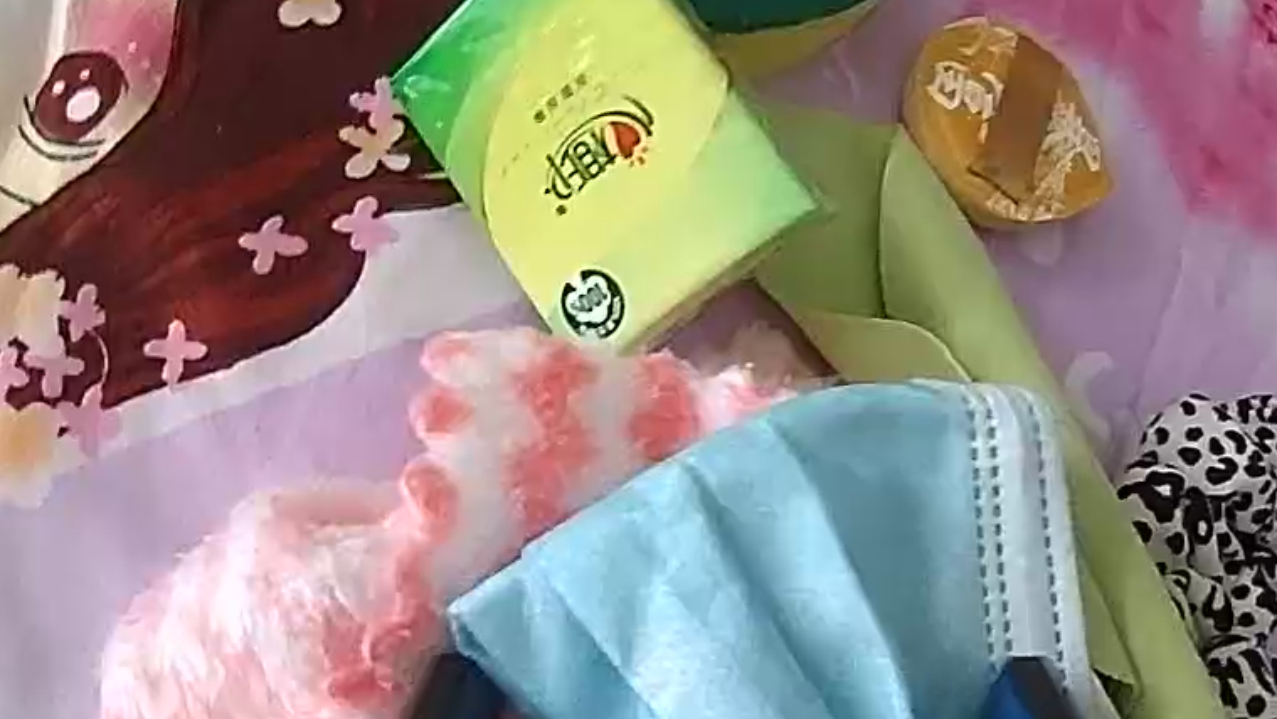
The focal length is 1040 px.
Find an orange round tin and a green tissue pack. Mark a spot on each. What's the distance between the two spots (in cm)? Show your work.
Orange round tin: pixel (1005, 115), depth ~ 21.0 cm
Green tissue pack: pixel (604, 133), depth ~ 15.3 cm
Offset across the image ~ 8.1 cm
Depth offset = 21.0 - 15.3 = 5.7 cm
Total distance = sqrt(offset across the image**2 + depth offset**2) = sqrt(8.1**2 + 5.7**2) = 9.9 cm
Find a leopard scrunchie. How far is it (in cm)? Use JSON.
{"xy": [1242, 521], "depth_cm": 19.7}
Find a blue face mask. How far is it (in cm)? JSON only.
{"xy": [805, 689], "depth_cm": 10.6}
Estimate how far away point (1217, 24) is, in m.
0.281
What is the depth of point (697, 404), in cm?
14.2
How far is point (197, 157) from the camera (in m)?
0.156
